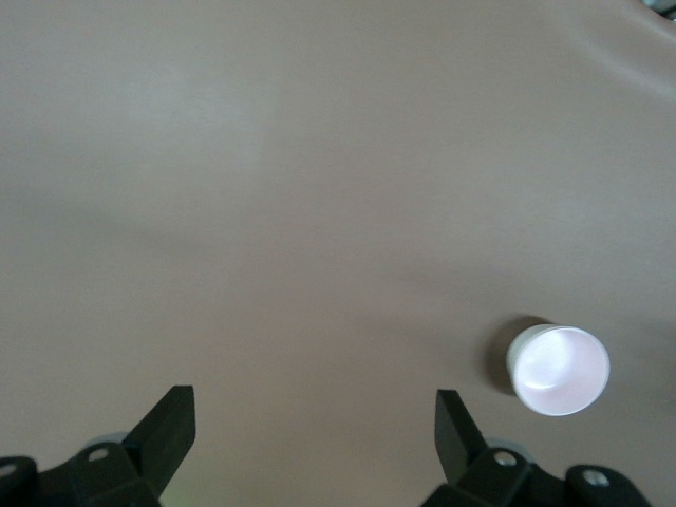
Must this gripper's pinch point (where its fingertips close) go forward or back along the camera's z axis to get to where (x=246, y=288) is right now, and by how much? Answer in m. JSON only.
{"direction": "forward", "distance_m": 0.384}

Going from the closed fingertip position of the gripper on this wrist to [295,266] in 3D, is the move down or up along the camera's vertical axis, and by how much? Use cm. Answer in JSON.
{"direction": "up", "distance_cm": 5.1}

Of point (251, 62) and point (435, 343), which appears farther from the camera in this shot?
point (435, 343)

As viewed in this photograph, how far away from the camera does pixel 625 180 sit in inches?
20.73

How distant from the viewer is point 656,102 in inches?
20.12

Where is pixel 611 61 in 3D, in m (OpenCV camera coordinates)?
(0.335, -0.243, 0.503)

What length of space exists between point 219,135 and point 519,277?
0.434 metres

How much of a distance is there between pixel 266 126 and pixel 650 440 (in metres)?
0.691

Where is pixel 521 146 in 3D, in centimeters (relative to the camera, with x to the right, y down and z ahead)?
(23.0, -14.3, 52.0)

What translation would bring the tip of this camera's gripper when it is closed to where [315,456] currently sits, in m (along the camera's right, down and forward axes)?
(-0.027, 0.222, 0.418)

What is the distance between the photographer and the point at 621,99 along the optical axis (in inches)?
20.09

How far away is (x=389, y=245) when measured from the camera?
1.771 feet

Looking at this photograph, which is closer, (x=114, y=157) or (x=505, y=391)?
(x=114, y=157)

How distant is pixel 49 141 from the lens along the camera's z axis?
0.517 metres

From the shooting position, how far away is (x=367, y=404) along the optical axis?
1.875ft

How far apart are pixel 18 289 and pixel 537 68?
735 mm

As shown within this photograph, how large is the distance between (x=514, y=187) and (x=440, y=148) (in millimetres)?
109

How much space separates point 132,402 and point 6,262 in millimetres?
252

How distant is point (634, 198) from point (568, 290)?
0.478 ft

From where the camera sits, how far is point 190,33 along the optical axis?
49.8 centimetres

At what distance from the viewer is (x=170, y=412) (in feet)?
0.435

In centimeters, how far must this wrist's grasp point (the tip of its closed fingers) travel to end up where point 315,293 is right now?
38.6

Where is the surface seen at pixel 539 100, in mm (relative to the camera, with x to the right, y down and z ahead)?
(249, -198, 511)

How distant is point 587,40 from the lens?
19.66 inches
